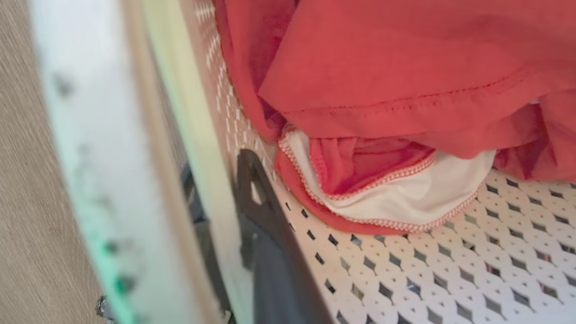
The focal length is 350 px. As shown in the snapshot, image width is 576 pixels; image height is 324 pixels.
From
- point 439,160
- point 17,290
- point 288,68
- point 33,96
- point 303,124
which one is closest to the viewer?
point 288,68

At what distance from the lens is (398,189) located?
0.179 meters

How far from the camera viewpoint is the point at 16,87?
1.065 ft

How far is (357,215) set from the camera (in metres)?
0.178

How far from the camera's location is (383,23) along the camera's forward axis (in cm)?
12.2

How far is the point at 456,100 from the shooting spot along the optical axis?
0.147 meters

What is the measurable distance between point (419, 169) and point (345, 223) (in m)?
0.044

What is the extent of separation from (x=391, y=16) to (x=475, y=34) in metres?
0.032

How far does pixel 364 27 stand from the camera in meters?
0.123

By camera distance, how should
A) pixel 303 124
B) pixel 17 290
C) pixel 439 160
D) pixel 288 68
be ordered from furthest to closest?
1. pixel 17 290
2. pixel 439 160
3. pixel 303 124
4. pixel 288 68

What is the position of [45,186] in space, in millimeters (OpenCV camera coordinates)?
(-287, 32, 380)

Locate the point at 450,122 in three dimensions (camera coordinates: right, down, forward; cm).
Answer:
(6.6, -1.7, 15.2)

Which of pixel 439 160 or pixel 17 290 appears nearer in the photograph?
pixel 439 160

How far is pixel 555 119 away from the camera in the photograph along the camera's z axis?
16.4cm

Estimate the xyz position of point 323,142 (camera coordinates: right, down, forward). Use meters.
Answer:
(0.016, -0.010, 0.167)

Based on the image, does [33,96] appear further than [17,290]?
No

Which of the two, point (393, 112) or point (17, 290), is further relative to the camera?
point (17, 290)

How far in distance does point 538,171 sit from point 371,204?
9.2cm

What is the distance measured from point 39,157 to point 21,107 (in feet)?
0.201

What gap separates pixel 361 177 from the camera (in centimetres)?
18.0

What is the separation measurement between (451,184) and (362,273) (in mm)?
63

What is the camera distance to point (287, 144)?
167 mm

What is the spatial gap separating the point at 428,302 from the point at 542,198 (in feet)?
0.301
